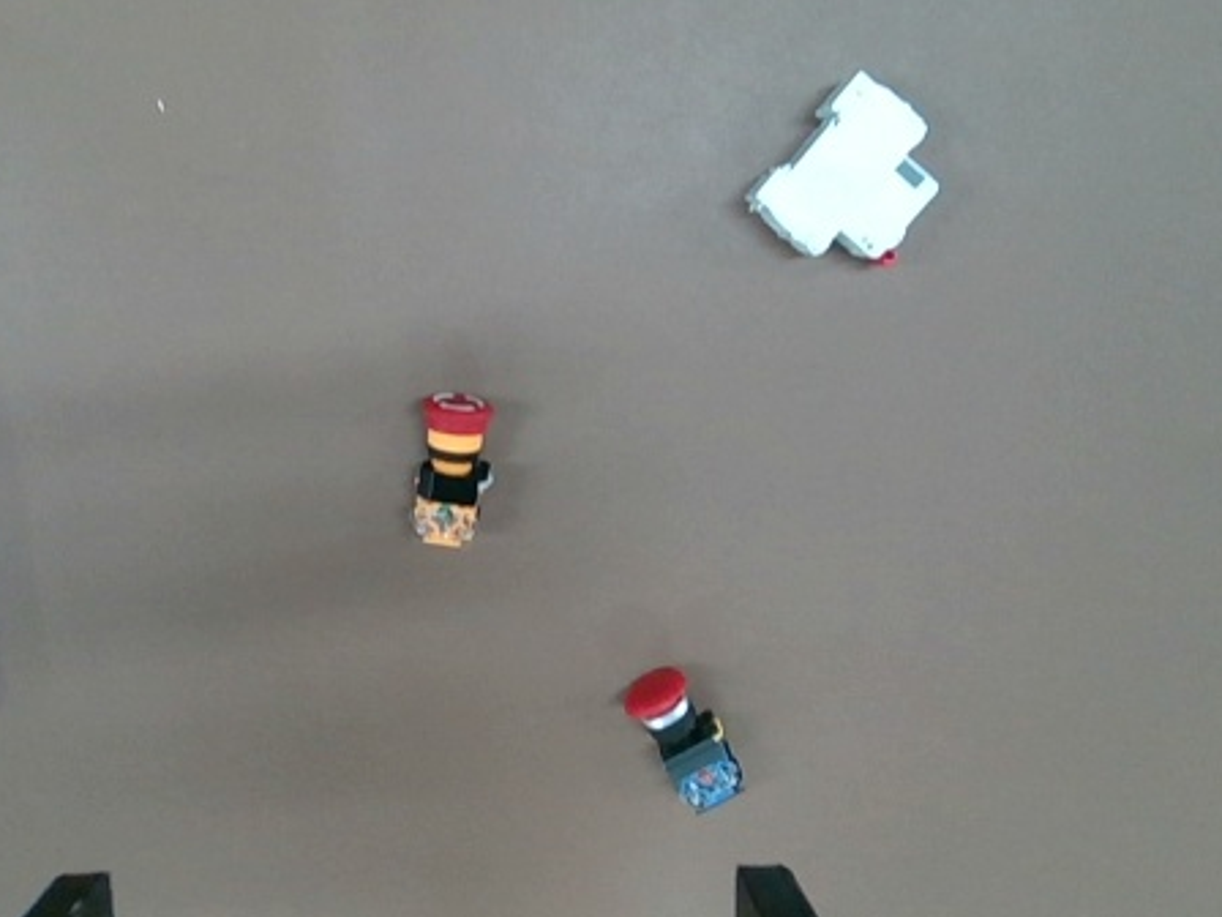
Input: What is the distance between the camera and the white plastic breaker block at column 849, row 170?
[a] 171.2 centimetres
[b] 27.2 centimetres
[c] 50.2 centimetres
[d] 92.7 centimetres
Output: c
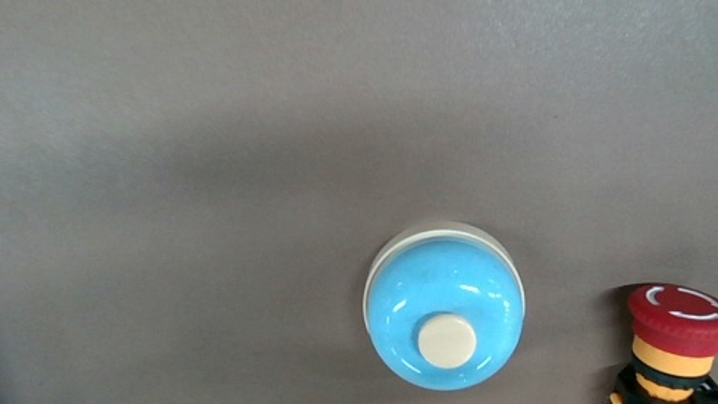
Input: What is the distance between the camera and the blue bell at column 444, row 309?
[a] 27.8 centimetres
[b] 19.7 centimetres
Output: b
